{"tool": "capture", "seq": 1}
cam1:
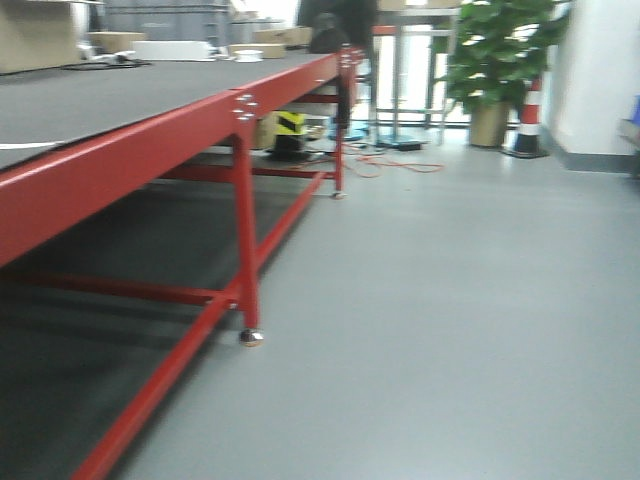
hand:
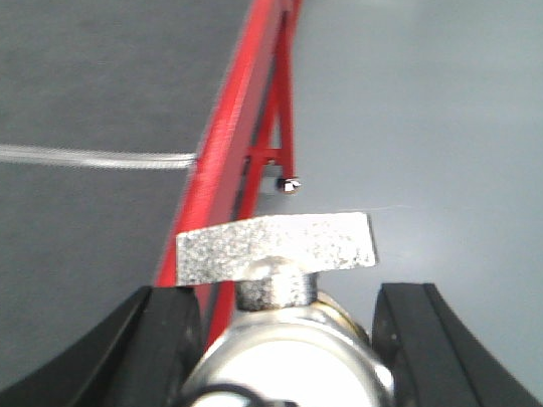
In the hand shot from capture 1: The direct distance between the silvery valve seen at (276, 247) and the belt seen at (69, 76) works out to 28 inches.
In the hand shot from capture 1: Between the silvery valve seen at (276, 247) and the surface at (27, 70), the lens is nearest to the silvery valve seen at (276, 247).
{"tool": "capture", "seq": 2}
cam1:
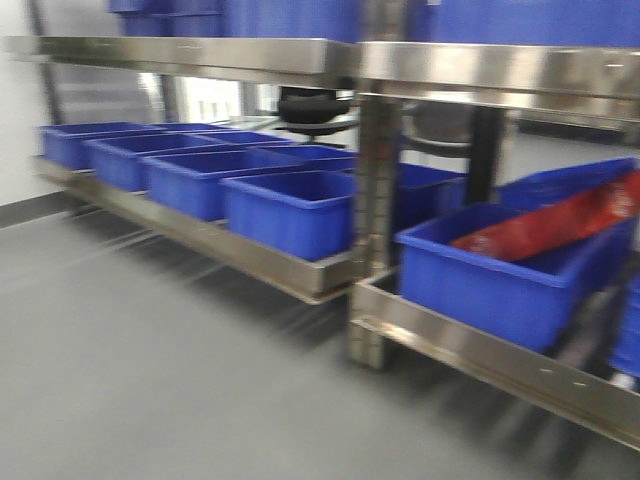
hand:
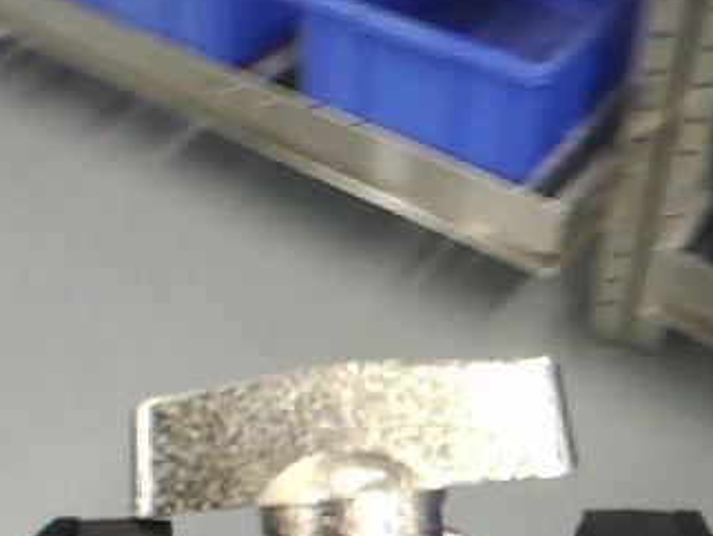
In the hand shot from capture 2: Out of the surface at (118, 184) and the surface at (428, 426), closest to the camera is the surface at (428, 426).
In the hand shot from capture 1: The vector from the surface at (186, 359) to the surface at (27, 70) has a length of 29 inches.
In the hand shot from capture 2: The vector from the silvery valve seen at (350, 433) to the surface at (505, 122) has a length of 47 inches.
